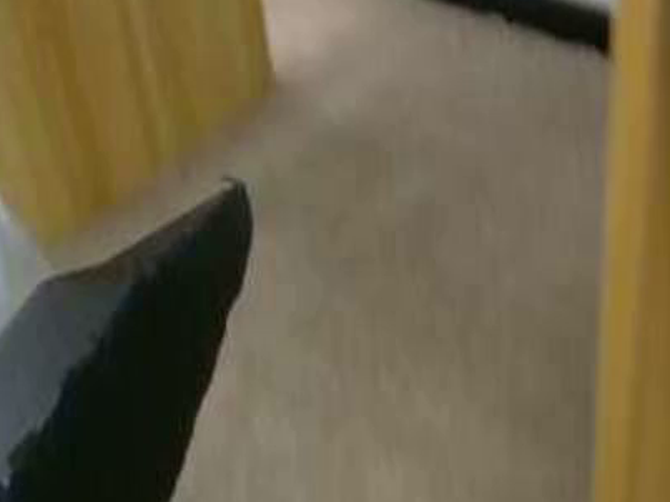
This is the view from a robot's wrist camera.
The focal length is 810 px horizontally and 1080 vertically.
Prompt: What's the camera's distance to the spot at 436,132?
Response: 95.7 centimeters

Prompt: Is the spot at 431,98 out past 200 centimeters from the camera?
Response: No

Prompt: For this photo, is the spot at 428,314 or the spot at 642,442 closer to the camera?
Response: The spot at 642,442

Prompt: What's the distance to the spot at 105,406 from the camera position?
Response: 9.1 centimeters

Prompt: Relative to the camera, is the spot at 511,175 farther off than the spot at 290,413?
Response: Yes

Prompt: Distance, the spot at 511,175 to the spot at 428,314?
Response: 19.3 centimeters

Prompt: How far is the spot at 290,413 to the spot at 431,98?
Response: 41.5 centimeters

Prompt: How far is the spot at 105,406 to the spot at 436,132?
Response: 88.7 centimeters

